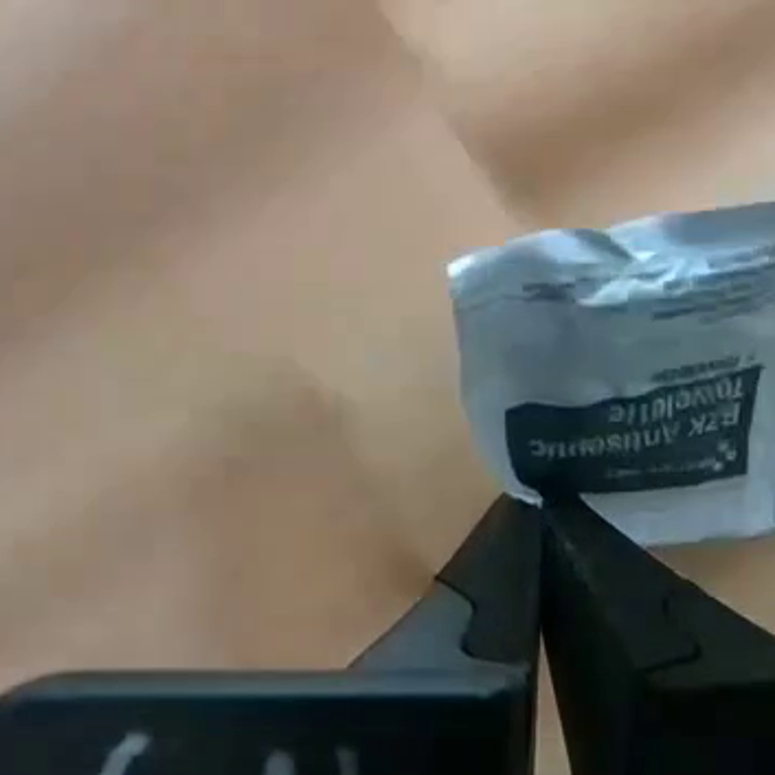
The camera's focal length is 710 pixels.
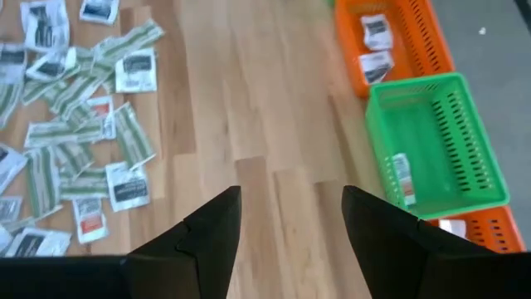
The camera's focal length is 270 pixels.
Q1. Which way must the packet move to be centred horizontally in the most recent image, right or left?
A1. right

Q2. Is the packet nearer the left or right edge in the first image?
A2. right

